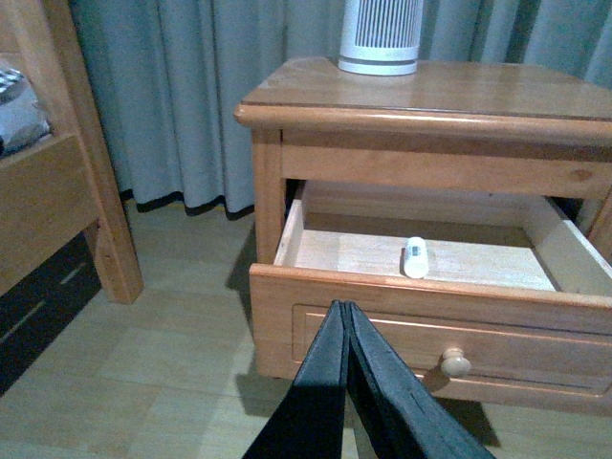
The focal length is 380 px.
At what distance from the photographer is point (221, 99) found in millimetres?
959

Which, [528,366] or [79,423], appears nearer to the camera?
[528,366]

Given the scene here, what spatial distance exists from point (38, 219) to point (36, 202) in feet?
0.089

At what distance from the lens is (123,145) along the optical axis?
106.8 cm

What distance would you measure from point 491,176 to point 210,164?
854 millimetres

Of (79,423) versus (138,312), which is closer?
(79,423)

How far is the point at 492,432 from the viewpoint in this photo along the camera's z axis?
596 millimetres

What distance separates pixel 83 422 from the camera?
602mm

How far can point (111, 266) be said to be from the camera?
793mm

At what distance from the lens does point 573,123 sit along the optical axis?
0.385m

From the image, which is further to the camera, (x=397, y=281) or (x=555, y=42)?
(x=555, y=42)

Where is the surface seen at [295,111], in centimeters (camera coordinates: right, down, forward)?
(-1.1, -13.3, 41.0)

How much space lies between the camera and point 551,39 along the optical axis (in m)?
0.763

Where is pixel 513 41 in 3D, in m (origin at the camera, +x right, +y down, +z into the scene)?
(0.449, -0.417, 0.814)

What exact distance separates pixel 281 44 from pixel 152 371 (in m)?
0.771

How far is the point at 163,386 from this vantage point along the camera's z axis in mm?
662

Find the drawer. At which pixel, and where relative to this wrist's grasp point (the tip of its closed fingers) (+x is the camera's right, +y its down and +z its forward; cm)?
[382, 316], offset (5.9, 5.1, 23.4)

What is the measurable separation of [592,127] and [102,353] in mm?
823
